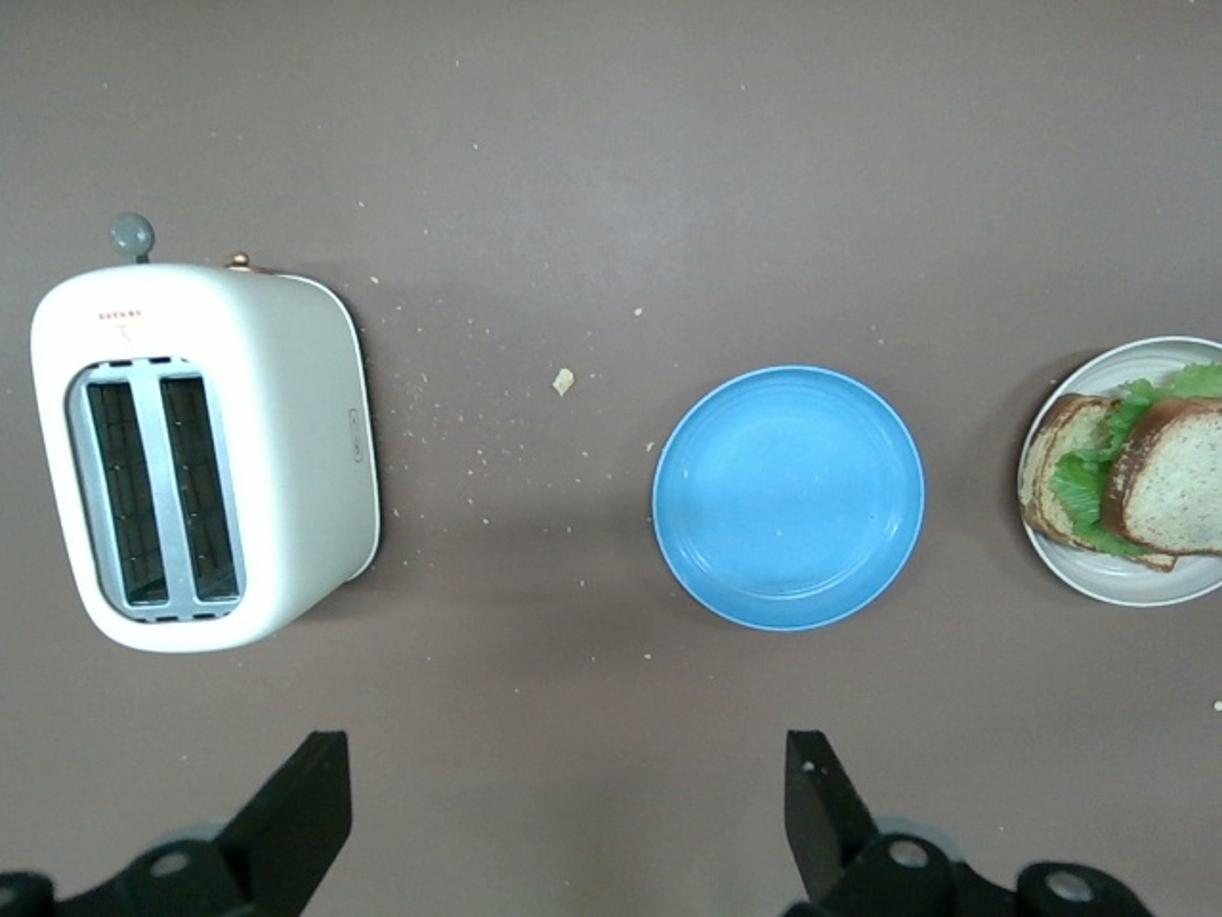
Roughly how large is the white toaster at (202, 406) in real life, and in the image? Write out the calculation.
Real span: about 21.2 cm
Edge pixels: (181, 266), (240, 644)
Span in pixels = sqrt((240 - 181)^2 + (644 - 266)^2) = 383 px
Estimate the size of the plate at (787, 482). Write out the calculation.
Real span: about 19.7 cm
Edge pixels: (653, 497), (923, 497)
Span in pixels = 923 - 653 = 270 px
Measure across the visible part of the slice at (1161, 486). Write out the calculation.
Real span: about 10.0 cm
Edge pixels: (1161, 400), (1161, 551)
Span in pixels = 551 - 400 = 151 px
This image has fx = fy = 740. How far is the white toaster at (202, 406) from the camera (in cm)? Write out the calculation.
Distance from the camera = focal length * real span / span in pixels = 740 * 21.2 / 383 = 41.0 cm
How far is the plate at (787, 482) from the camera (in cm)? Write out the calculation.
Distance from the camera = focal length * real span / span in pixels = 740 * 19.7 / 270 = 54.0 cm
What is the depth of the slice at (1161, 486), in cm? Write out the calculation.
Distance from the camera = focal length * real span / span in pixels = 740 * 10.0 / 151 = 49.0 cm
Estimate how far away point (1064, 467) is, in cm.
51.5
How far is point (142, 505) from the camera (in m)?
0.430
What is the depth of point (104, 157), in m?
0.535
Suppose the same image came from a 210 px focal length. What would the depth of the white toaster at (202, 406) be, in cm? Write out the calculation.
Distance from the camera = focal length * real span / span in pixels = 210 * 21.2 / 383 = 11.6 cm
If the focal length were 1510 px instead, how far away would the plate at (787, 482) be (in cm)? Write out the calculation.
Distance from the camera = focal length * real span / span in pixels = 1510 * 19.7 / 270 = 110.2 cm
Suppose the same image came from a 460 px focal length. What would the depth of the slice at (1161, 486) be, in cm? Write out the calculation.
Distance from the camera = focal length * real span / span in pixels = 460 * 10.0 / 151 = 30.5 cm
